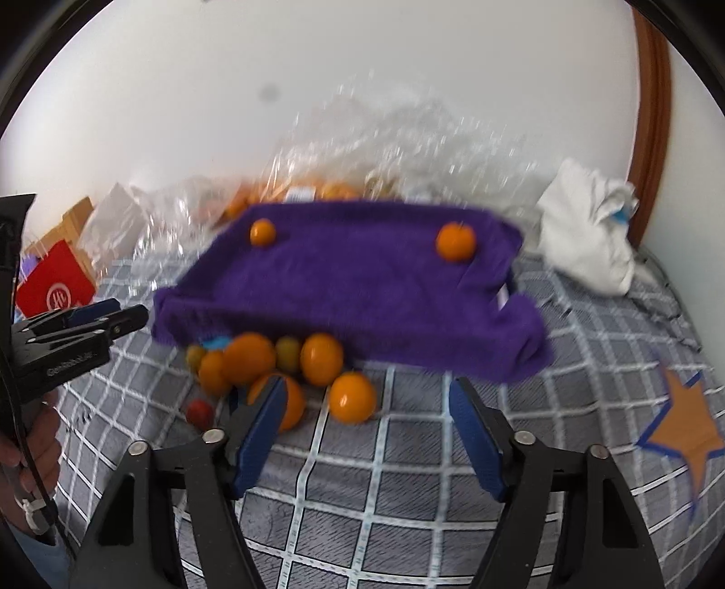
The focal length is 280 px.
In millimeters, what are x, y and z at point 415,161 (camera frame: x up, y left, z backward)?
(219, -71, -370)

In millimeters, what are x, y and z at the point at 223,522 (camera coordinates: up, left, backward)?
(-46, 31, -41)

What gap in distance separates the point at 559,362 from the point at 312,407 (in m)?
0.202

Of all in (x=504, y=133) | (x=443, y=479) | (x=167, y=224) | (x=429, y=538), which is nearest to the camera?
(x=429, y=538)

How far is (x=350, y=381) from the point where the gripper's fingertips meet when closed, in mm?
49

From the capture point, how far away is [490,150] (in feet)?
1.114

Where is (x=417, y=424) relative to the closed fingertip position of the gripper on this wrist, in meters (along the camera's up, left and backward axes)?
(-0.041, -0.033, -0.046)

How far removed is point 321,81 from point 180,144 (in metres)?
0.346

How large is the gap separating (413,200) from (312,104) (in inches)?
10.58

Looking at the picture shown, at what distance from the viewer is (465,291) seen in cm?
25.2

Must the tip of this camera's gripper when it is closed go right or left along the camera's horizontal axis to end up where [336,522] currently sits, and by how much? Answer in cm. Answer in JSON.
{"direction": "left", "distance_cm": 2.0}

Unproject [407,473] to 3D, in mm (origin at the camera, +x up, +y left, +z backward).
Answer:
(-102, -25, -152)

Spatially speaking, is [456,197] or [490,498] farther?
[456,197]

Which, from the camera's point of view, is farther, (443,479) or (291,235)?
(291,235)

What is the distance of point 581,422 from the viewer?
15.0 cm

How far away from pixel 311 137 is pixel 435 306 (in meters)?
0.342

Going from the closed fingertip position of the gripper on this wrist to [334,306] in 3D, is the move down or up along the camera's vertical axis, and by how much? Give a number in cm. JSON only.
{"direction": "up", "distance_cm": 3.9}

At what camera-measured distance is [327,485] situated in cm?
14.7

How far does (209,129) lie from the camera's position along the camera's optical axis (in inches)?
16.21

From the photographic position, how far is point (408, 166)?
374 mm

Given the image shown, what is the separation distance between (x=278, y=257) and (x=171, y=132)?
1.559 ft

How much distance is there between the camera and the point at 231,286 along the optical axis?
0.286m

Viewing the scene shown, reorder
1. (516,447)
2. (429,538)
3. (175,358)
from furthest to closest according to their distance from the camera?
(175,358), (429,538), (516,447)

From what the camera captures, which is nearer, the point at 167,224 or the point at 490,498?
the point at 490,498

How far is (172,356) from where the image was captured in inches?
8.86

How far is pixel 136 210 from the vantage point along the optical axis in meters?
0.439

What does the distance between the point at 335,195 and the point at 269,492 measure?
1.221 feet
